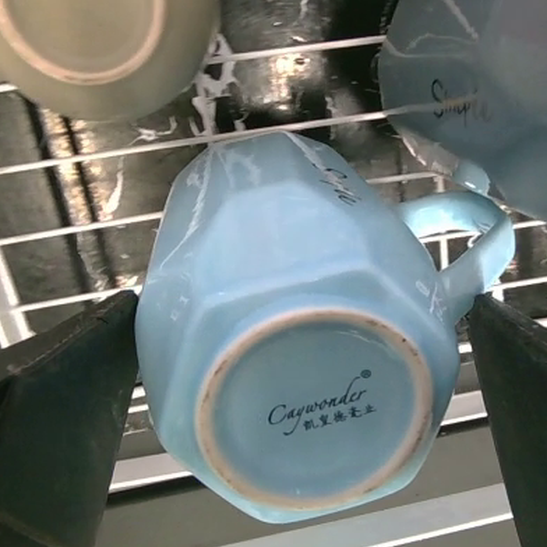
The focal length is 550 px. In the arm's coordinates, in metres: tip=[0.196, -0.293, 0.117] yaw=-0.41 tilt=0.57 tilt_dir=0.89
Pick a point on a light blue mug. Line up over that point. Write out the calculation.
Light blue mug: pixel (288, 356)
Where the gripper would land: (310, 307)
Error right in the picture ≈ -0.013 m
Error up in the picture ≈ 0.016 m (measured in the arm's xy plane; from this camera angle, the point appears below the landing spot)
Picture right, in the arm's axes = (cos(yaw), sin(yaw)) = (cos(-0.41), sin(-0.41)) = (0.917, -0.399)
Picture up, in the arm's axes = (-sin(yaw), cos(yaw)) = (0.399, 0.917)
Move = error right × picture right + error up × picture up = -0.013 × (0.917, -0.399) + 0.016 × (0.399, 0.917) = (-0.006, 0.020) m
New position = tip + move = (0.196, -0.293) + (-0.006, 0.020) = (0.190, -0.273) m
Distance to move = √((-0.006)² + 0.020²) = 0.021 m
Lined up to begin with (within 0.02 m)? 0.021 ≥ 0.02, so no
